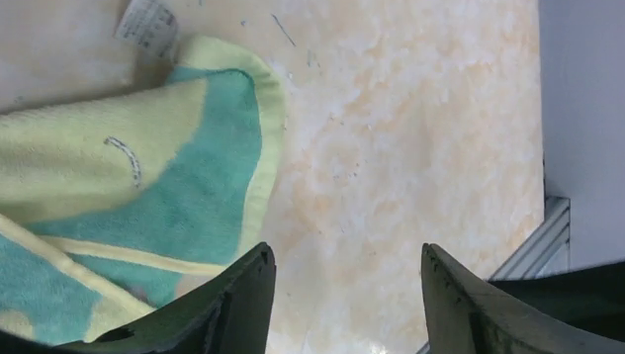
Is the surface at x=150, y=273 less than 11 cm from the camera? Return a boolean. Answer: False
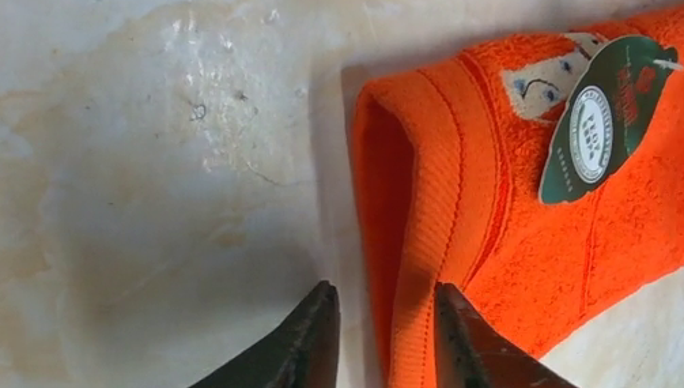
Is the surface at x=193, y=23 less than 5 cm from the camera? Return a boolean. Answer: False
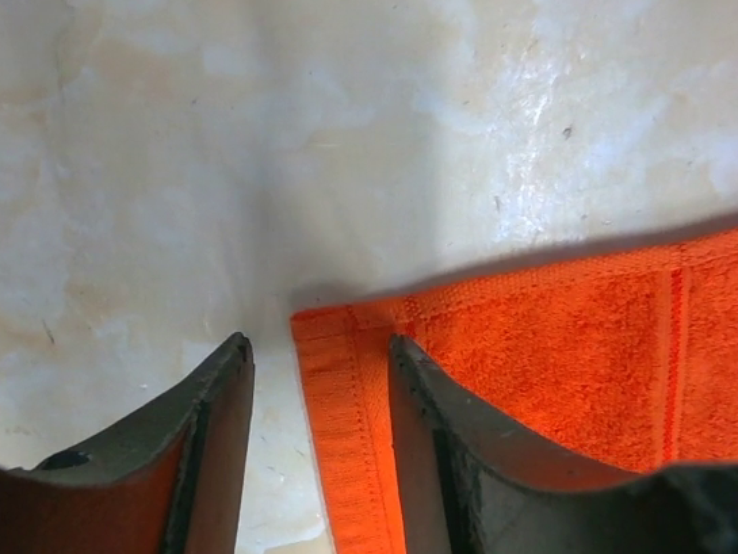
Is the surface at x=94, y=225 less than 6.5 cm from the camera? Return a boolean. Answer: False
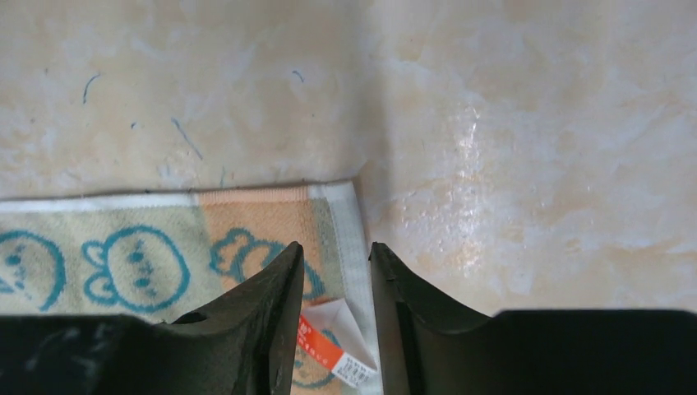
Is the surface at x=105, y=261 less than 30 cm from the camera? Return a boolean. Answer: True
